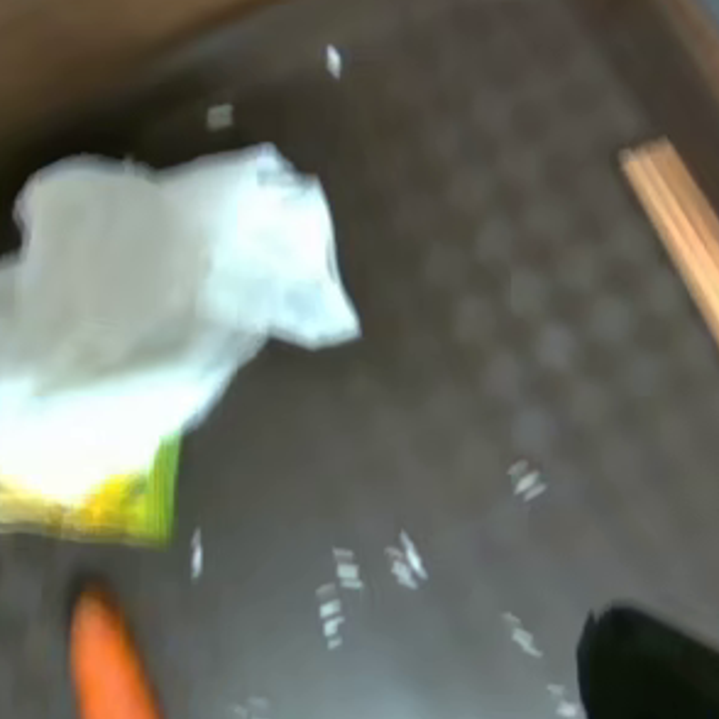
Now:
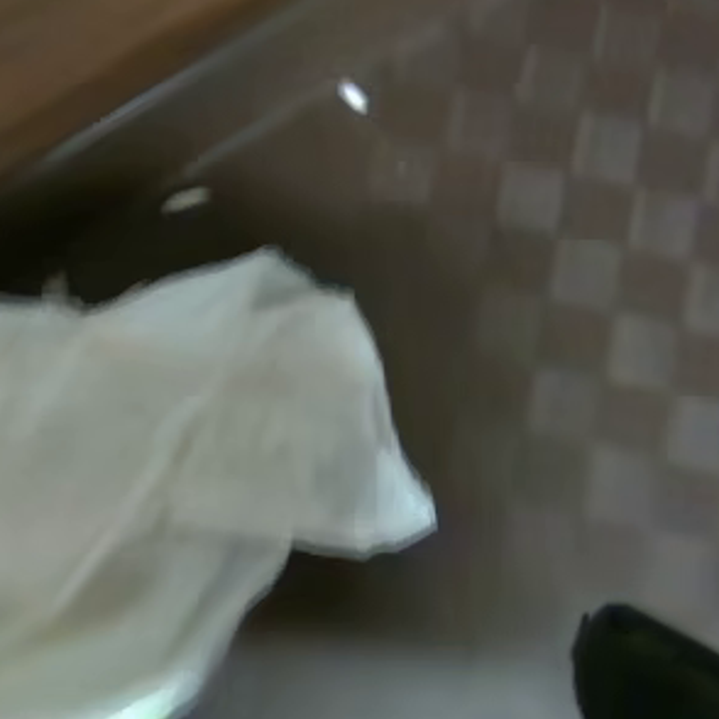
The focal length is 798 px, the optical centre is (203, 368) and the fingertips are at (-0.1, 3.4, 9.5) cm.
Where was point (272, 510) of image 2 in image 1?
[259, 314]
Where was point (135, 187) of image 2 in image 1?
[187, 99]
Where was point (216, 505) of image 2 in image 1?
[225, 307]
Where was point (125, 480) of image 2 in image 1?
[171, 277]
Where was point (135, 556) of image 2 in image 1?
[173, 324]
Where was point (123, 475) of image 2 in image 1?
[170, 274]
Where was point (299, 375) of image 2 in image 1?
[281, 226]
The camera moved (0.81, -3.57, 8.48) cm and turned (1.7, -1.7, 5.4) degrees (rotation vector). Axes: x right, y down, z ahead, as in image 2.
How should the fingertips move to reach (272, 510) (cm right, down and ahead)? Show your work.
In image 1: (259, 314)
Lens distortion: small
Without the rotation = (259, 314) rotated by (-1.7, 1.7, -5.4) degrees = (278, 331)
Parallax in y = 331 - 510 = -179 px
Pixels from centre = 331 - 368 = -37 px
Depth = (focal length * move down - pixels from centre * move ahead) / parallax = (798 * (-3.57) - (-37) * 8.48) / (-179) = (-2848.86 - (-313.76)) / (-179) = -2535.1 / (-179) = 14.2 cm
Right of the camera = (x - centre x) * depth / focal length = (272 - 203) * 14.2 / 798 = 1.2 cm
Down from the camera = (y - centre y) * depth / focal length = (510 - 368) * 14.2 / 798 = 2.5 cm
From the fingertips = (right, down, depth) - fingertips = (1.2, 2.5, 14.2) - (-0.1, 3.4, 9.5) = (1.3, -0.9, 4.7) cm
Is that point where the fingertips would close? no
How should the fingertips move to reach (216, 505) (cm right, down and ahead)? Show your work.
In image 1: (225, 307)
Lens distortion: small
Without the rotation = (225, 307) rotated by (-1.7, 1.7, -5.4) degrees = (244, 328)
Parallax in y = 328 - 505 = -177 px
Pixels from centre = 328 - 368 = -40 px
Depth = (focal length * move down - pixels from centre * move ahead) / parallax = (798 * (-3.57) - (-40) * 8.48) / (-177) = (-2848.86 - (-339.2)) / (-177) = -2509.66 / (-177) = 14.2 cm
Right of the camera = (x - centre x) * depth / focal length = (216 - 203) * 14.2 / 798 = 0.2 cm
Down from the camera = (y - centre y) * depth / focal length = (505 - 368) * 14.2 / 798 = 2.4 cm
From the fingertips = (right, down, depth) - fingertips = (0.2, 2.4, 14.2) - (-0.1, 3.4, 9.5) = (0.3, -1.0, 4.7) cm
Is that point where the fingertips would close? no
